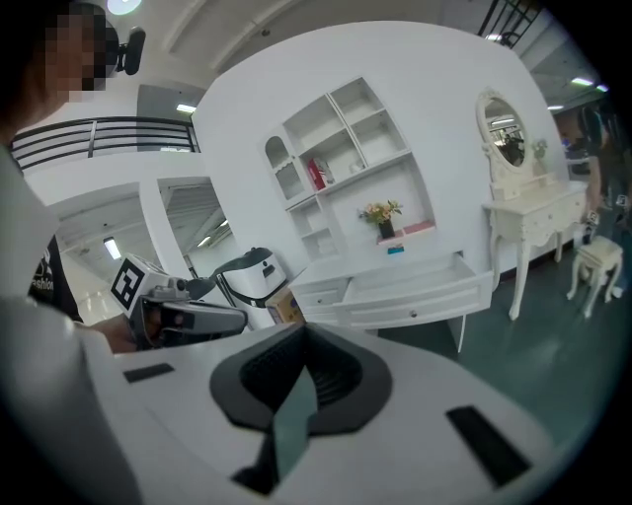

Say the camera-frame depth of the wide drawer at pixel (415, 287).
60.9 cm
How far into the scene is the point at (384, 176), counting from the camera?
101.0 cm
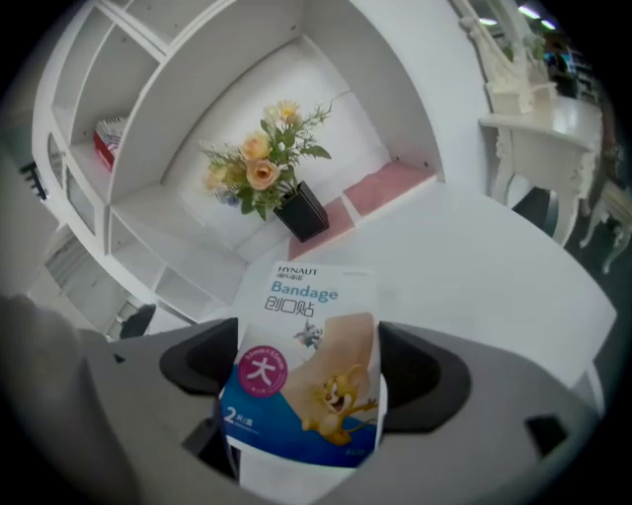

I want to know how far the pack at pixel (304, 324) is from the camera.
8.6 cm
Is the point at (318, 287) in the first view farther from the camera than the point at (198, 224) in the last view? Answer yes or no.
Yes
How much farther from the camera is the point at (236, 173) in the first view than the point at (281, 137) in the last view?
139.5 cm
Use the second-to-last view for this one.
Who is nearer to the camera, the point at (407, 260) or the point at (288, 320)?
The point at (407, 260)
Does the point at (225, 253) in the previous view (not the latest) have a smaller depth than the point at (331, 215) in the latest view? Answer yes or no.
No
